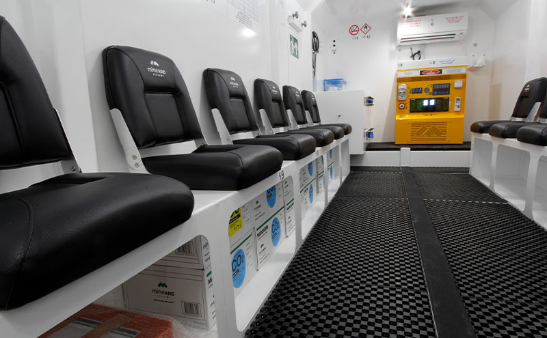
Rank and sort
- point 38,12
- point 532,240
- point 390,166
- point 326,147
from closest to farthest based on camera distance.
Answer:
point 38,12, point 532,240, point 326,147, point 390,166

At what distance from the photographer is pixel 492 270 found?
4.80ft

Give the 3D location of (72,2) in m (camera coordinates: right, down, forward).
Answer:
(-0.66, -0.55, 1.06)

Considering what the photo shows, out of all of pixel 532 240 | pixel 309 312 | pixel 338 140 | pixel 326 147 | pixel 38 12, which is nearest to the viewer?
pixel 38 12

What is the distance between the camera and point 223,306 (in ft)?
2.97

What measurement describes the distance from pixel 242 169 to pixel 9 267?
68cm

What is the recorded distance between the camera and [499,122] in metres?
3.03

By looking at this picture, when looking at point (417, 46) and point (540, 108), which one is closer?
point (540, 108)

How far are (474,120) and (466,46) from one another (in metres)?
1.14

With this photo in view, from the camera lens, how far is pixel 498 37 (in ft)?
15.3

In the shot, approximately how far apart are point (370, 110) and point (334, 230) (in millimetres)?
3629

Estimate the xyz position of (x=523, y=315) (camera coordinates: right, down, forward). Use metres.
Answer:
(0.87, 0.51, 1.13)

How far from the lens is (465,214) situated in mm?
2266

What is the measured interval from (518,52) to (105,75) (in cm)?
464

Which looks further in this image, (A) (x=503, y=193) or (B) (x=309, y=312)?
(A) (x=503, y=193)

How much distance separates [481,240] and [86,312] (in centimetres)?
190

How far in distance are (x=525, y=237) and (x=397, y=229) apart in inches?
26.4

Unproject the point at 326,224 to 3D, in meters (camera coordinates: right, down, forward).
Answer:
(0.35, 0.37, 2.15)

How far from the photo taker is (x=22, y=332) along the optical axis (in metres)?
0.41

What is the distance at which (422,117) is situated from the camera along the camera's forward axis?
4500 millimetres

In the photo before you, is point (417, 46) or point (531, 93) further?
point (417, 46)

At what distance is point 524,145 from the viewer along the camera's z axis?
2.16 metres

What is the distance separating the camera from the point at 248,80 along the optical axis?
8.13 feet
